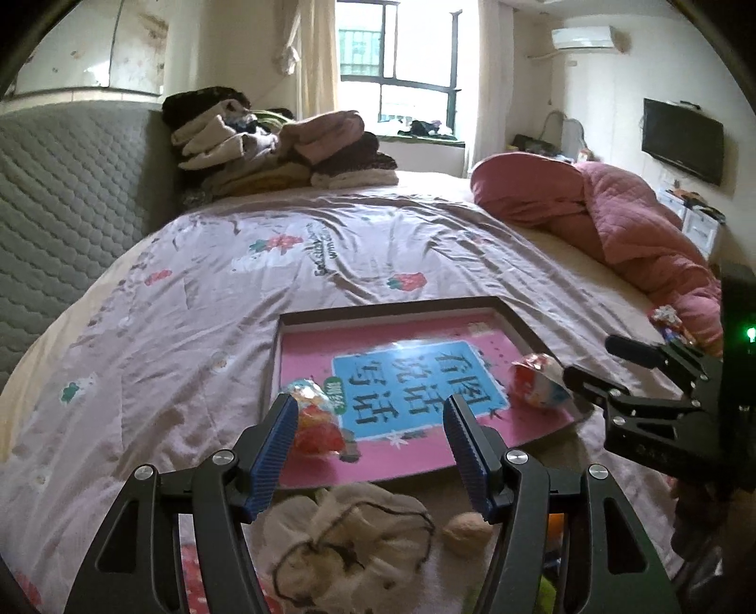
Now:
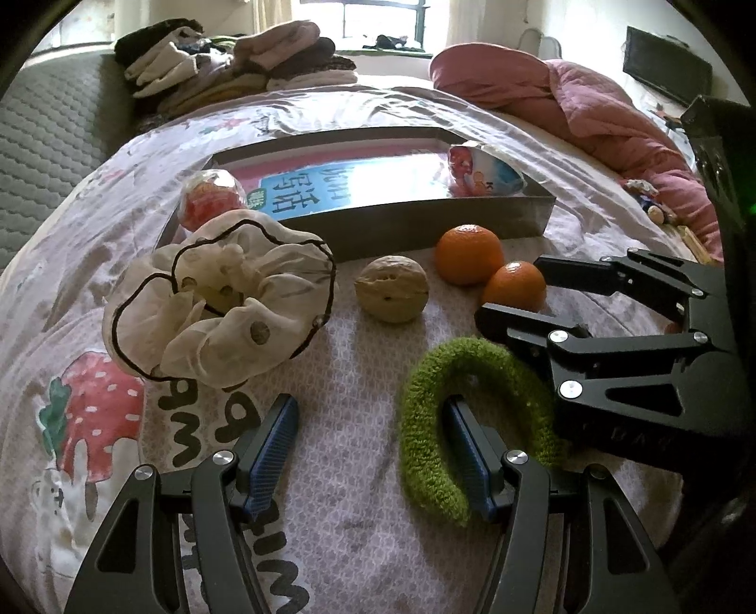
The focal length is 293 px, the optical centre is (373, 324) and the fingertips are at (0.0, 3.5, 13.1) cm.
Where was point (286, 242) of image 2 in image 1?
[398, 512]
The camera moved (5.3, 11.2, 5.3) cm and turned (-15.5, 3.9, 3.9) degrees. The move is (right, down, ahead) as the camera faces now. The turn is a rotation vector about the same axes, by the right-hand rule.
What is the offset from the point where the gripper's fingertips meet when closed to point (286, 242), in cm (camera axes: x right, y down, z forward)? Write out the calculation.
Match in image 1: (398, 512)
Lens distortion: too large to triangulate
Estimated depth ≈ 13.4 cm
Right of the camera ≈ -4.3 cm
Down from the camera ≈ -4.0 cm
Offset = (right, down, depth) − fingertips = (-4.3, -4.0, 13.4) − (0.0, 3.5, 13.1) = (-4.3, -7.5, 0.3) cm
Between the fingers? no
